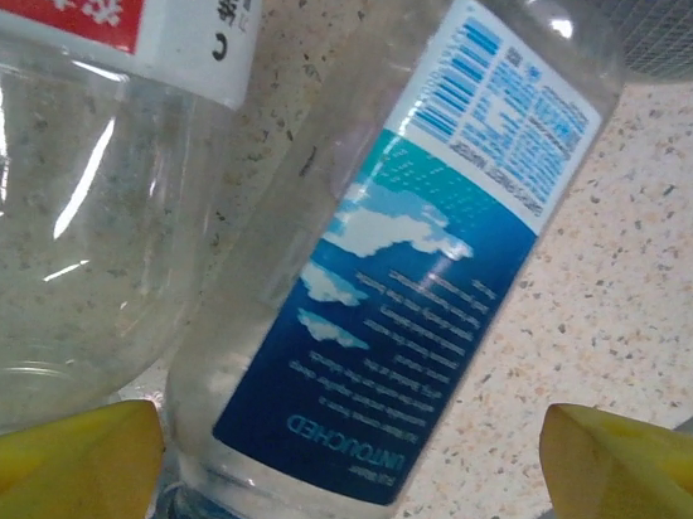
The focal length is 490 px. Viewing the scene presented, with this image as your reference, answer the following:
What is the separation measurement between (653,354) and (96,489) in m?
0.192

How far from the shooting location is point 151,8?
0.060 meters

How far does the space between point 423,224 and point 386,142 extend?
1.6cm

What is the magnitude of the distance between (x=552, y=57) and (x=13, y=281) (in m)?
0.127

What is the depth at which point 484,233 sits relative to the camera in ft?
0.295

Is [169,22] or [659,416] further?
[659,416]

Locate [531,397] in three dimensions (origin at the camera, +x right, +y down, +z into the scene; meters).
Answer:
(0.064, 0.048, 0.171)

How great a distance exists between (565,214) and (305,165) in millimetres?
105

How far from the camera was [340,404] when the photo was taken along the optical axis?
88 millimetres

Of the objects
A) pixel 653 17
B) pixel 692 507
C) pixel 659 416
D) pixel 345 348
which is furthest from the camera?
pixel 659 416

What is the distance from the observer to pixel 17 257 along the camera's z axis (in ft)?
0.371

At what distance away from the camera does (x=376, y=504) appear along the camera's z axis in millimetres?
95

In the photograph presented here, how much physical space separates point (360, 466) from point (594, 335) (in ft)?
0.397

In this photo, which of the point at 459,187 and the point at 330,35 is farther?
the point at 330,35

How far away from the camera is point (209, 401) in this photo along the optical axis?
88mm

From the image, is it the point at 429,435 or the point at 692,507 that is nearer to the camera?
the point at 692,507

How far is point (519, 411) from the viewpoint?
17.1 cm

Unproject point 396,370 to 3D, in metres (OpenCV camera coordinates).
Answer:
(0.009, 0.020, 0.090)

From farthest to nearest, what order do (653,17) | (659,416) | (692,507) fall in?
(659,416), (653,17), (692,507)

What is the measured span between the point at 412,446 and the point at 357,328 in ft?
0.094

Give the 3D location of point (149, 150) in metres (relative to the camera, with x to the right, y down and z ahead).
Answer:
(-0.048, -0.027, 0.118)

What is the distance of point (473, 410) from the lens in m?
0.164

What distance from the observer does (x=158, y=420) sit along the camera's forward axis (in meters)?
0.094
